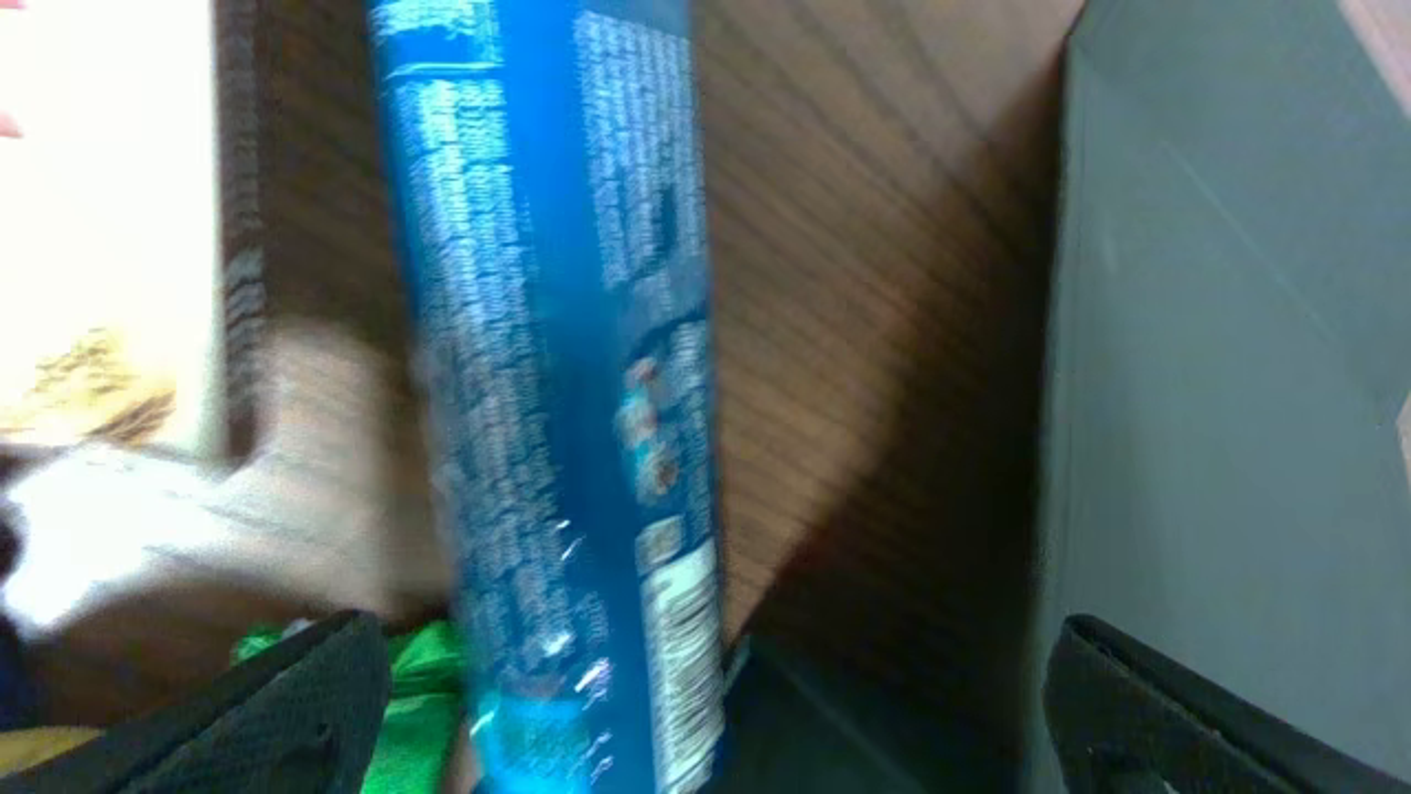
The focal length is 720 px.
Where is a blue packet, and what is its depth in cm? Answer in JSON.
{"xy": [536, 98], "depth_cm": 9.8}
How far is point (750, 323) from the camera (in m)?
0.156
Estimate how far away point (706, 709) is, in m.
0.121
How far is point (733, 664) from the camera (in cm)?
16.3
